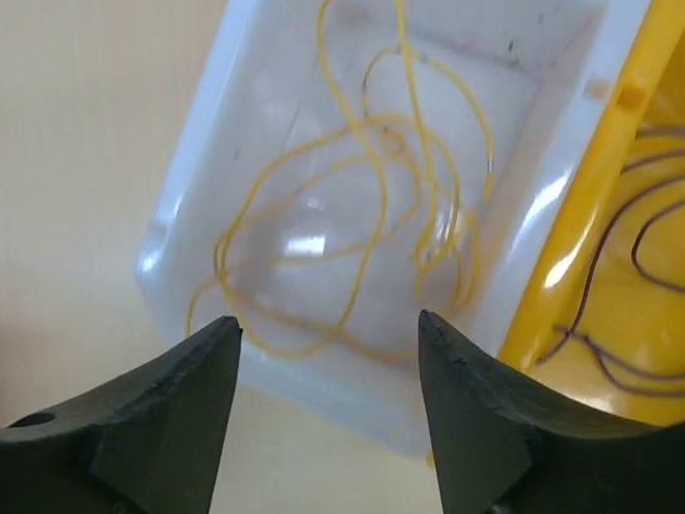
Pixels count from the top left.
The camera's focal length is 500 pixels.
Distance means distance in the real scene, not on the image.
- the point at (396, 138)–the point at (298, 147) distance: 1.8 inches
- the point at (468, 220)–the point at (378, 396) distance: 3.5 inches
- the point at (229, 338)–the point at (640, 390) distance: 7.3 inches
